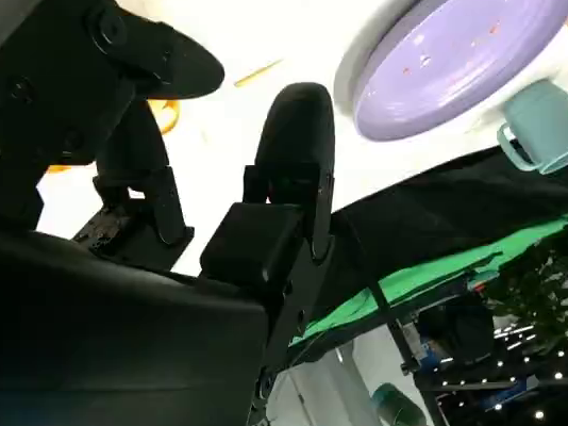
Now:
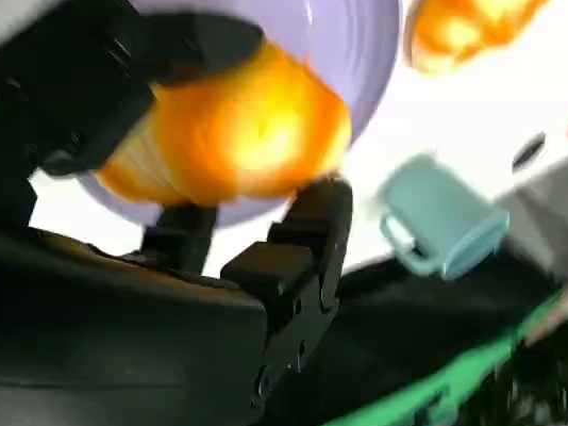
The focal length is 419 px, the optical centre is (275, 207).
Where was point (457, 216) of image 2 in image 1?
[564, 135]
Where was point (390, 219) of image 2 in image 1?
[506, 129]
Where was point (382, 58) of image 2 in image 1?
[548, 29]
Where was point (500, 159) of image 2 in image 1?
out of view
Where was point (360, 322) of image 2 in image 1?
[438, 194]
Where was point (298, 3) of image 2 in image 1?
out of view
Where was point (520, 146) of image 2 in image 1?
out of view
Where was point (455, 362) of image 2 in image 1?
[514, 234]
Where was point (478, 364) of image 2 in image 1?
[531, 238]
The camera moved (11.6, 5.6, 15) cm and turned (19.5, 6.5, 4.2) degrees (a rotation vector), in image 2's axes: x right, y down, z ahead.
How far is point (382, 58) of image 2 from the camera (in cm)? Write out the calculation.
In image 1: (548, 29)
Lens distortion: small
With the camera's turn undone = (548, 29) rotated by (-19.5, -6.5, -4.2) degrees = (459, 172)
Shift in y = 172 - 58 = 114 px
Pixels from centre = 172 - 207 = -35 px
Depth = (focal length * move down - pixels from centre * move ahead) / shift = (419 * 5.6 - (-35) * 15) / 114 = (2346.4 - (-525)) / 114 = 2871.4 / 114 = 25.2 cm
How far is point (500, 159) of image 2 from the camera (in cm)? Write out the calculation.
In image 1: out of view, so can't triangulate
Estimated depth: about 51.5 cm
